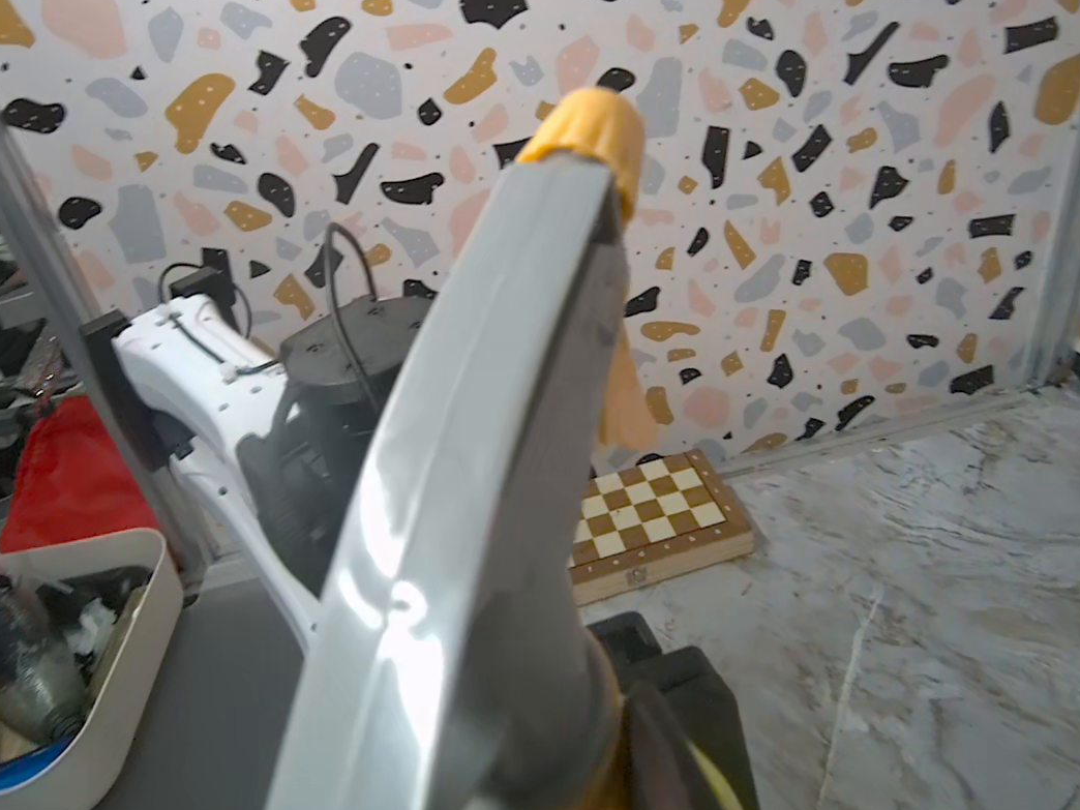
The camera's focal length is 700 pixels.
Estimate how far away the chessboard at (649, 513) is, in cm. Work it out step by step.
Physical size ≈ 11.9 cm
Opposite edges: (635, 466), (668, 577)
Size in pixels = √((668 − 635)² + (577 − 466)²) = 116 px
Distance = focal length × physical size / size in pixels = 700 × 11.9 / 116 = 71.8 cm
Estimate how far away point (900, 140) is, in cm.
70.6
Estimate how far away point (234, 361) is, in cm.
38.9
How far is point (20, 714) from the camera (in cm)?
61.1
